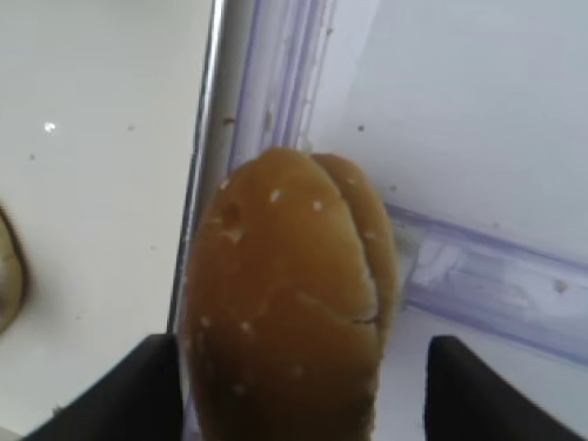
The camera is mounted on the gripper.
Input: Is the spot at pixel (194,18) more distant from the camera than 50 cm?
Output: no
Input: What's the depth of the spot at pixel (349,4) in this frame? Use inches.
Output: 7.1 in
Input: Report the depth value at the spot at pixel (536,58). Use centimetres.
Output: 17.0 cm
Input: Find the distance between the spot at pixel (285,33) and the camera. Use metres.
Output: 0.189 m
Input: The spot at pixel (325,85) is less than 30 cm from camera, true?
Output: yes
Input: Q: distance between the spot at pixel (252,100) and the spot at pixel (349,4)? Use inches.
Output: 1.8 in
